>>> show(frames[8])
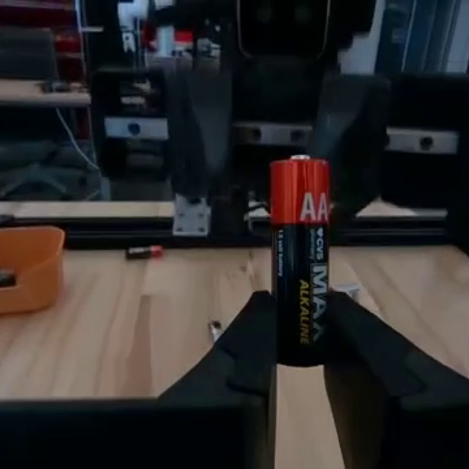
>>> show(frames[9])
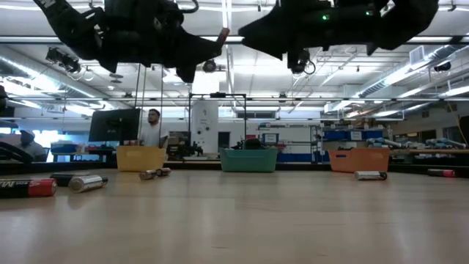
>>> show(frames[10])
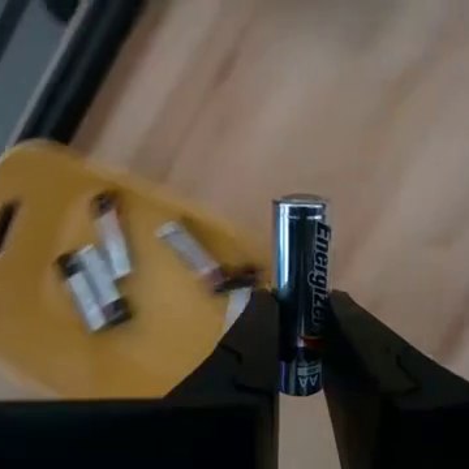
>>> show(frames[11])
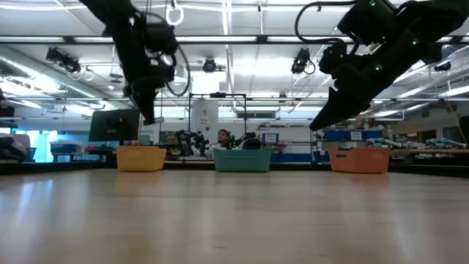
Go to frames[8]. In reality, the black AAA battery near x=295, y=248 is 1.2 cm wide.
